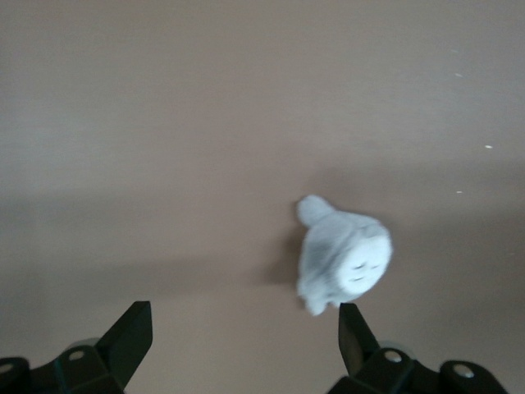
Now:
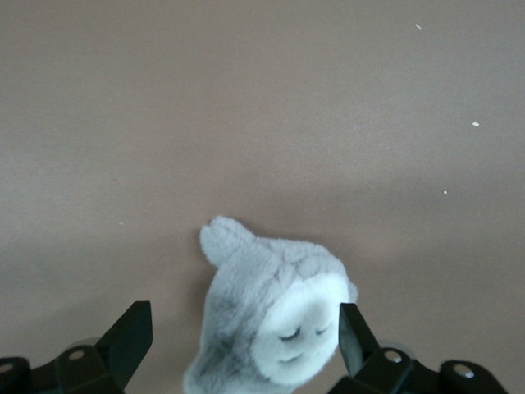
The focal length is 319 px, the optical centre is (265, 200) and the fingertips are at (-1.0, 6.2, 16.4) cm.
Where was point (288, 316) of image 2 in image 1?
[357, 256]
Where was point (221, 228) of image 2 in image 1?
[312, 203]
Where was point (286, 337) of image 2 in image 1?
[355, 268]
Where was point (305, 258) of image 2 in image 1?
[368, 225]
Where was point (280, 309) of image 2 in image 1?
[353, 253]
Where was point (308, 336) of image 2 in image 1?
[368, 268]
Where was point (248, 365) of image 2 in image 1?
[334, 279]
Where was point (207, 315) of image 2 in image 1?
[307, 253]
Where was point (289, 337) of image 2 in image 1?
[357, 268]
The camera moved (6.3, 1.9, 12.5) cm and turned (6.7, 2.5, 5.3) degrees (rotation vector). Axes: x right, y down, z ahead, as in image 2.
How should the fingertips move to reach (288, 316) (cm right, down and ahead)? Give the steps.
Match in image 1: (357, 256)
Lens distortion: small
With the camera's turn undone = (357, 256) rotated by (-6.7, -2.5, -5.3) degrees = (351, 286)
Shift in x = 351 - 288 = 63 px
Pixels from centre = 351 - 265 = 86 px
Depth = (focal length * move right - pixels from centre * move ahead) / shift = (319 * 6.3 - 86 * 12.5) / 63 = (2009.7 - 1075) / 63 = 934.7 / 63 = 14.8 cm
Right of the camera = (x - centre x) * depth / focal length = (288 - 265) * 14.8 / 319 = 1.1 cm
Down from the camera = (y - centre y) * depth / focal length = (316 - 200) * 14.8 / 319 = 5.4 cm
Offset = (right, down, depth) - fingertips = (1.1, 5.4, 14.8) - (-1.0, 6.2, 16.4) = (2.1, -0.8, -1.6) cm
Would the fingertips close on that exact spot? maybe
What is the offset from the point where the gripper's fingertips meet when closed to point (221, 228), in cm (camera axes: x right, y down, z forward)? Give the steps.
Match in image 1: (312, 203)
Lens distortion: small
With the camera's turn undone = (312, 203) rotated by (-6.7, -2.5, -5.3) degrees = (300, 237)
Shift in x = 300 - 221 = 79 px
Pixels from centre = 300 - 265 = 35 px
Depth = (focal length * move right - pixels from centre * move ahead) / shift = (319 * 6.3 - 35 * 12.5) / 79 = (2009.7 - 437.5) / 79 = 1572.2 / 79 = 19.9 cm
Right of the camera = (x - centre x) * depth / focal length = (221 - 265) * 19.9 / 319 = -2.7 cm
Down from the camera = (y - centre y) * depth / focal length = (228 - 200) * 19.9 / 319 = 1.7 cm
Offset = (right, down, depth) - fingertips = (-2.7, 1.7, 19.9) - (-1.0, 6.2, 16.4) = (-1.7, -4.5, 3.5) cm
Would the fingertips close on that exact spot? no
